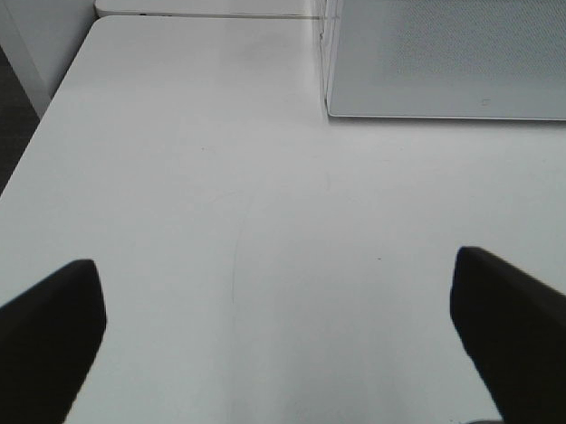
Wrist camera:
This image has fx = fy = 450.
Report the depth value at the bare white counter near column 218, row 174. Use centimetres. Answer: 48.6 cm
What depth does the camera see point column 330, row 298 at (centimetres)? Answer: 40.1 cm
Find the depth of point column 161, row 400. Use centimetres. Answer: 34.7 cm
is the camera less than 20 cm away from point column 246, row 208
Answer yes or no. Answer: no
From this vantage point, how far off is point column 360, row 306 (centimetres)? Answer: 39.8 cm
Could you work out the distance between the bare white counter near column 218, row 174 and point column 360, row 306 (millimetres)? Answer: 205 mm
